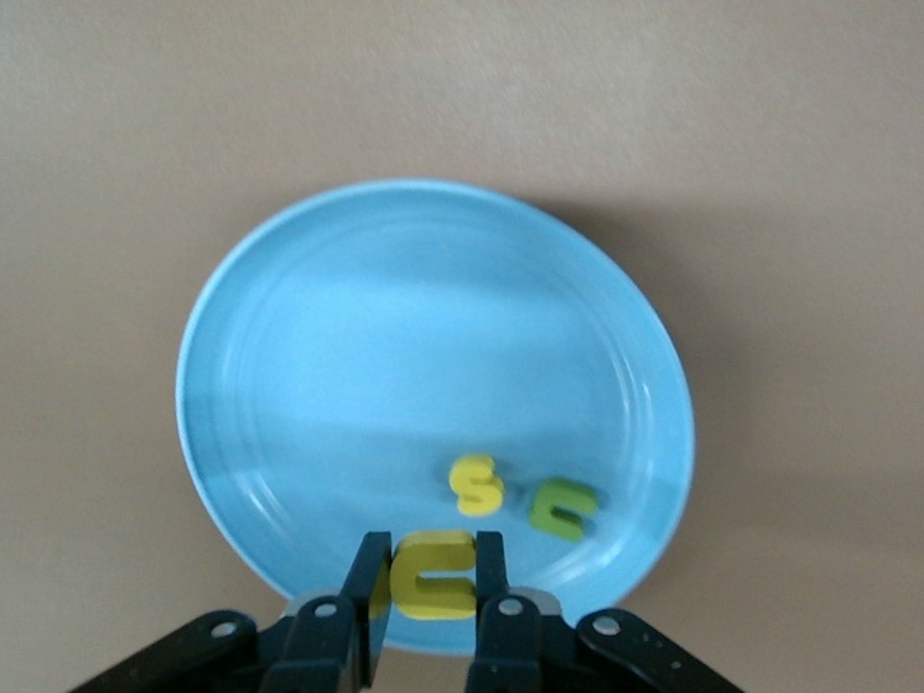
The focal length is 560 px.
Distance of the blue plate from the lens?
From where the picture was taken, the blue plate is about 221 mm away.
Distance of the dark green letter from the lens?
From where the picture was taken, the dark green letter is about 233 mm away.
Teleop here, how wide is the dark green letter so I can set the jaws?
The physical width of the dark green letter comes out to 25 mm.
